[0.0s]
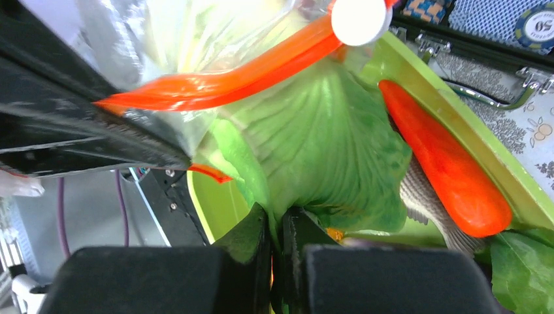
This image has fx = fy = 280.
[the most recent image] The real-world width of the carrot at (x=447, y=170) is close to 40 millimetres.
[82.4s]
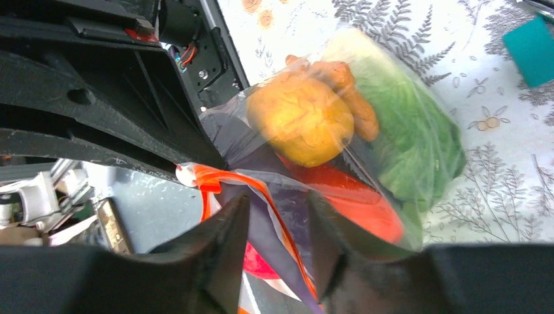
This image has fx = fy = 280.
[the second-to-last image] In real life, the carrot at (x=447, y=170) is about 177 millimetres long.
